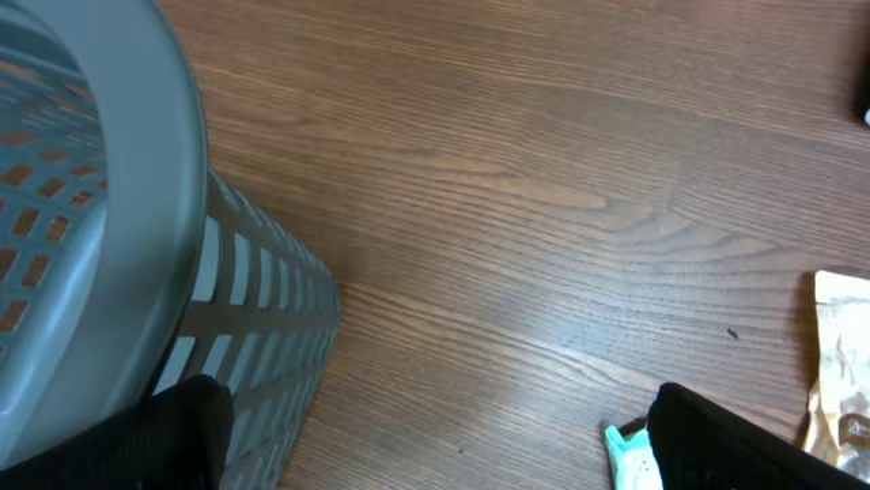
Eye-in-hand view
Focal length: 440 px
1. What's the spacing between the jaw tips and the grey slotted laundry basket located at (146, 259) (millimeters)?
About 64 millimeters
